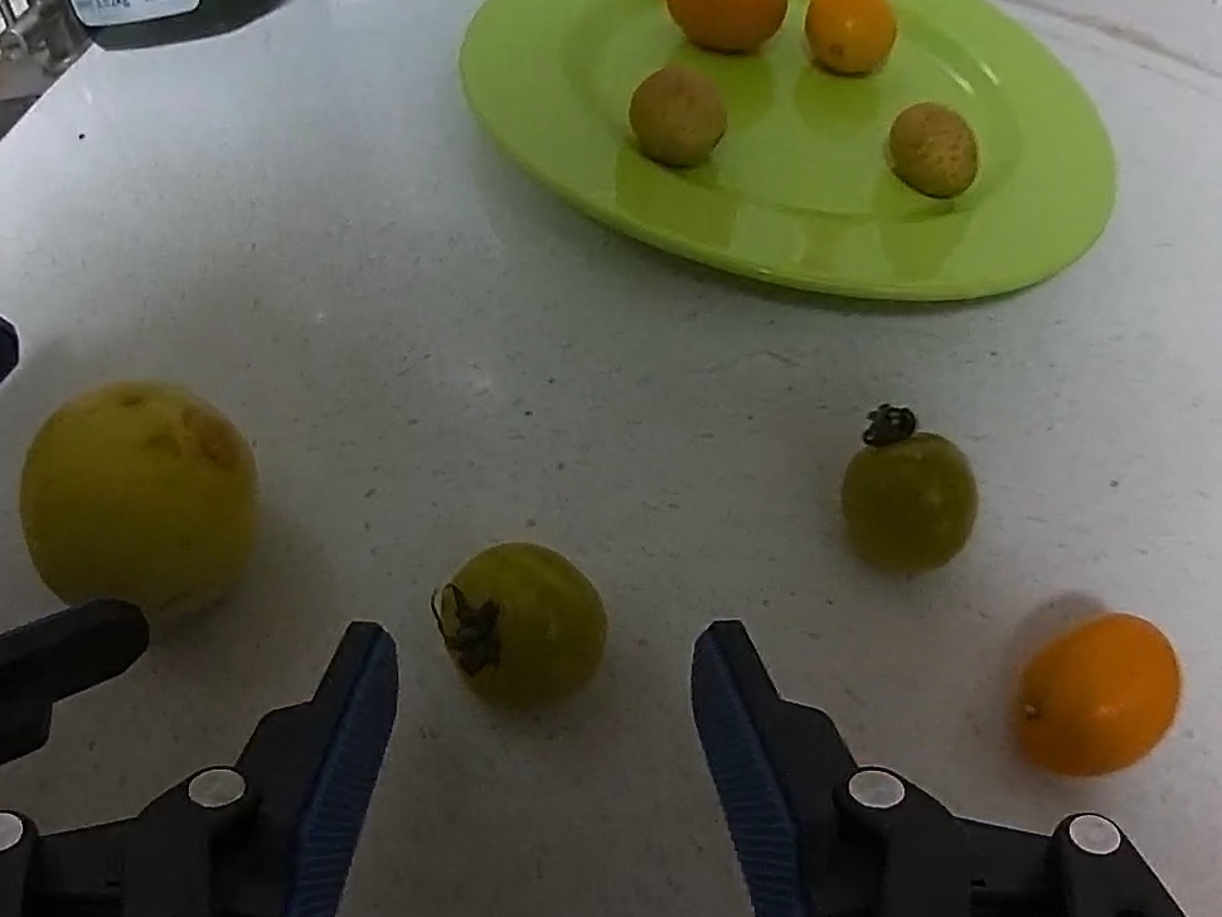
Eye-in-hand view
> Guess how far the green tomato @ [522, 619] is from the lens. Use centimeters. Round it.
12cm
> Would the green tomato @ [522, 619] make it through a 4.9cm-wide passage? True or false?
True
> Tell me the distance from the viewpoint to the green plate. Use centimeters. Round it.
20cm
